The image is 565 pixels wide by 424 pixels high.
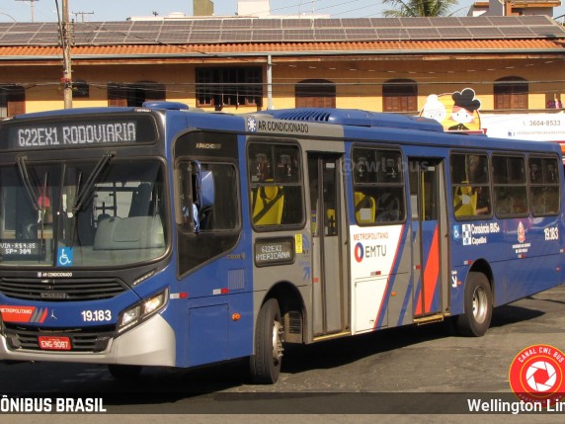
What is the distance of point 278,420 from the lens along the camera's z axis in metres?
8.29

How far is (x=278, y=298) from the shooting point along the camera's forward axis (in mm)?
10563

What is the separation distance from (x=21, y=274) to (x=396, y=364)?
4.96m

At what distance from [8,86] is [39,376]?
89.4 ft

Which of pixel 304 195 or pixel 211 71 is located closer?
pixel 304 195

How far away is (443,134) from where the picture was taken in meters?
13.9

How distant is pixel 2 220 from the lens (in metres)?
9.31

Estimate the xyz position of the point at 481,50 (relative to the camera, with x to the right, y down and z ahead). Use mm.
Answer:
(7812, -6320, 35712)

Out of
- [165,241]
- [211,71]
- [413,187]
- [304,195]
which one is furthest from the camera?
[211,71]

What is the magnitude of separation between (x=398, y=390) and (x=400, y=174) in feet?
12.5

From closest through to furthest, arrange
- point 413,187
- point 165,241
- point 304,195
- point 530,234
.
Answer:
point 165,241, point 304,195, point 413,187, point 530,234

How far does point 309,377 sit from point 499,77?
92.2 ft

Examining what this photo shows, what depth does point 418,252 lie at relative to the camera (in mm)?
12912

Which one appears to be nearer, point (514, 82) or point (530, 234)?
point (530, 234)

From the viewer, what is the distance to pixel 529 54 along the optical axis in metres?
36.2

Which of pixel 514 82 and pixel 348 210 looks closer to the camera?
pixel 348 210

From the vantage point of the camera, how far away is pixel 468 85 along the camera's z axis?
36.2 m

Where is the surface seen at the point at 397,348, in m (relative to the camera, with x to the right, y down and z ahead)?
(1.64, 1.95, 12.99)

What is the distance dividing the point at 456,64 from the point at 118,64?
530 inches

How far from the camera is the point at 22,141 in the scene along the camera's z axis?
9377 mm

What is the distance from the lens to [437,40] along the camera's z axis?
36.6 meters

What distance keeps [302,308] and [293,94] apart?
26.4 m

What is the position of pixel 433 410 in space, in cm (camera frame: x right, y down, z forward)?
(144, 190, 870)
